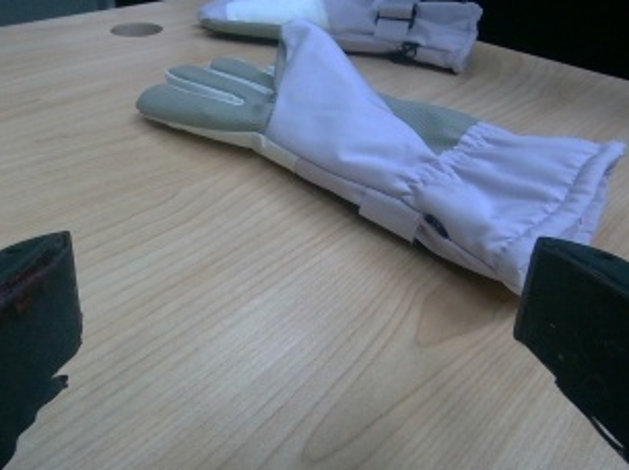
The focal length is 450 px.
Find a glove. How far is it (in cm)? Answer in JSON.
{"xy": [411, 29], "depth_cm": 36.0}
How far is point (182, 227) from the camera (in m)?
0.20
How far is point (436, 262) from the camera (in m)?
0.19
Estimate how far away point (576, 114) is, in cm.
31.2
